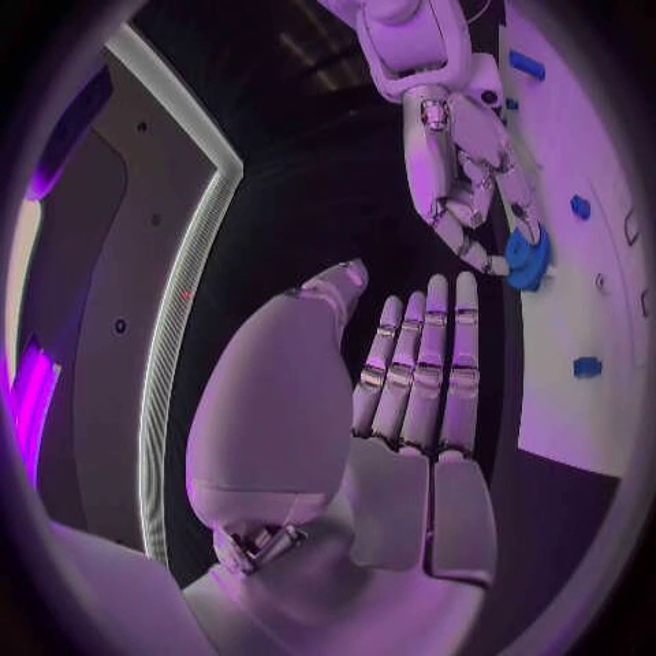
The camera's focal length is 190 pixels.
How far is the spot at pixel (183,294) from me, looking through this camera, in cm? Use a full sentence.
Along the camera's viewing axis, the spot at pixel (183,294) is 83.8 cm out.
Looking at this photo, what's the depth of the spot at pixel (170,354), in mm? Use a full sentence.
From the viewpoint of this photo, the spot at pixel (170,354) is 759 mm away.
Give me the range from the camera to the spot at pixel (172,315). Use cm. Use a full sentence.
The spot at pixel (172,315) has a depth from the camera of 79.2 cm.
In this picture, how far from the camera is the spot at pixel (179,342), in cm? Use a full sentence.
The distance from the camera to the spot at pixel (179,342) is 79.8 cm.
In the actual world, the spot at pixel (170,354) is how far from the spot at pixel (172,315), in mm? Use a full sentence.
Going straight from the spot at pixel (170,354) to the spot at pixel (172,315) covers 173 mm.
